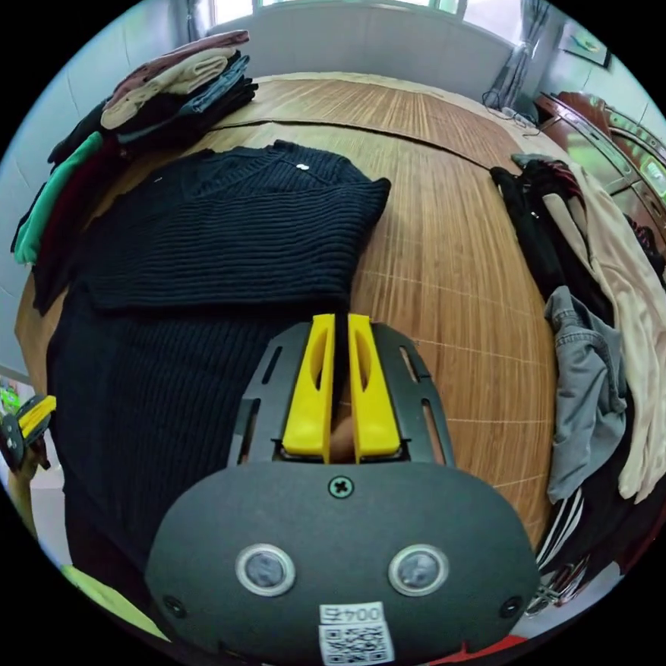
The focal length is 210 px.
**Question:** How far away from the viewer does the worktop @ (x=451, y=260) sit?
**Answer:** Looks like 7.6 in.

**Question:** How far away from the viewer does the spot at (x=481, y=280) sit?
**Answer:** Looks like 7.3 in.

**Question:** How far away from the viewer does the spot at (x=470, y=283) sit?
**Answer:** Looks like 7.3 in.

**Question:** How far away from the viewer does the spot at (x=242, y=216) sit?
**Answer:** Looks like 7.9 in.

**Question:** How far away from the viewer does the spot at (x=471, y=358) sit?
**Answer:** Looks like 6.4 in.

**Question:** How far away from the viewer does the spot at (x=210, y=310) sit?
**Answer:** Looks like 6.6 in.

